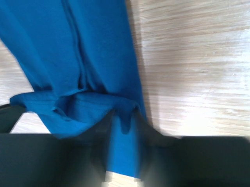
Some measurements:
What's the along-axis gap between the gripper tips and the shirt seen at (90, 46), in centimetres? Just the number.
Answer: 4.2
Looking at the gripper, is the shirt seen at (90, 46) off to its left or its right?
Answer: left
